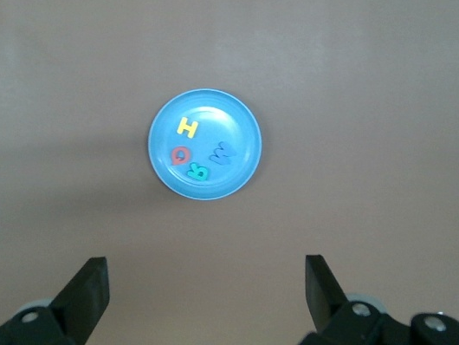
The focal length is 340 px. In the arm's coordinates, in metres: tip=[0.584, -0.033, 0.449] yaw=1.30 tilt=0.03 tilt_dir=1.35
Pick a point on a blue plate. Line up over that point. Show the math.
Blue plate: at (205, 141)
Where the gripper would land: (213, 143)
Error right in the image ≈ -0.013 m
Error up in the image ≈ 0.004 m
Image right, in the arm's axes = (cos(yaw), sin(yaw)) = (cos(1.30), sin(1.30)) = (0.267, 0.964)
Image up, in the arm's axes = (-sin(yaw), cos(yaw)) = (-0.964, 0.267)
Move = error right * image right + error up * image up = -0.013 * (0.267, 0.964) + 0.004 * (-0.964, 0.267) = (-0.007, -0.011) m
Goal = tip + move = (0.584, -0.033) + (-0.007, -0.011) = (0.577, -0.044) m
Distance to move = sqrt((-0.007)^2 + (-0.011)^2) = 0.013 m
Lined up to begin with (within 0.02 m)? 0.013 < 0.02, so yes
